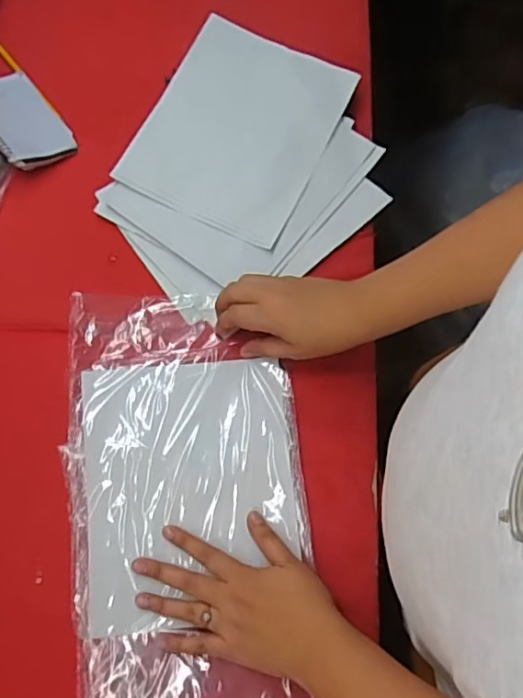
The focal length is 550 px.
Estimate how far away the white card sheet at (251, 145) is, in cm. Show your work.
Edge pixels: (281, 45), (189, 216)
Real size: about 22.9 cm
Size in the image = sqrt((281 - 189)^2 + (216 - 45)^2) = 194 px
Depth = focal length * real size / size in the image = 550 * 22.9 / 194 = 64.9 cm
